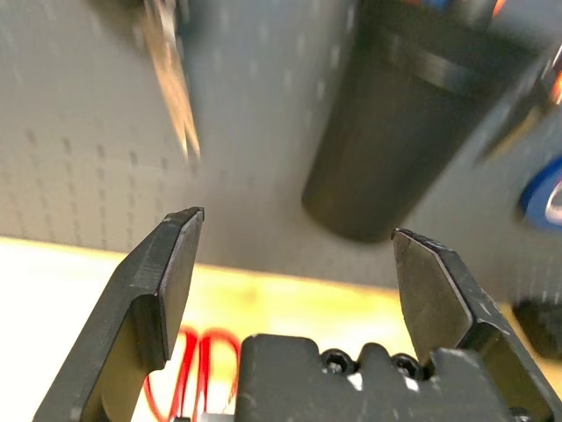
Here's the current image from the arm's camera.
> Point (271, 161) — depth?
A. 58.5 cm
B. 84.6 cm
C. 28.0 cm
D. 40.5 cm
C. 28.0 cm
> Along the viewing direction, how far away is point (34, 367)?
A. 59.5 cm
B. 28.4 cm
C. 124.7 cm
B. 28.4 cm
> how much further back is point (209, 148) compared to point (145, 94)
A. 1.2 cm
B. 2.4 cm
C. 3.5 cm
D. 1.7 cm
C. 3.5 cm
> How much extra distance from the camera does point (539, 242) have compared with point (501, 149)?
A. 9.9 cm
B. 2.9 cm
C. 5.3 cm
A. 9.9 cm
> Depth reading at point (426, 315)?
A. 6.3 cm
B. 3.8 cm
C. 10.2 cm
C. 10.2 cm
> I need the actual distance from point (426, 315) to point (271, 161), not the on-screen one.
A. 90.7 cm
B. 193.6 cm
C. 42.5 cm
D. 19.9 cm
D. 19.9 cm
